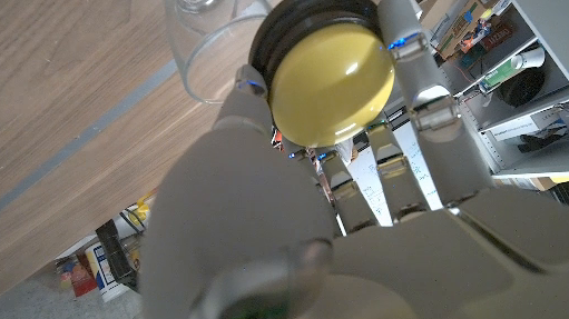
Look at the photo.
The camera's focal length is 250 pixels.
[request] Check whether the distance from the camera to the cup @ (202, 9) exceeds 91 millimetres. Answer yes or no.
[reply] yes
[request] How far off is pixel (38, 203) from whoever took this picture?
[reply] 440 millimetres
[request] Quick check: how far is the cup @ (202, 9) from pixel (332, 17)?
[reply] 135 millimetres
[request] Please determine whether pixel (33, 291) is closer to the camera than pixel (71, 211). Answer yes or no.
[reply] no
[request] Can you tell how far pixel (82, 187) is from the camera?
[reply] 464 millimetres
[request] Distance from camera to pixel (86, 191): does it exceed 900 millimetres? Answer yes or no.
[reply] no
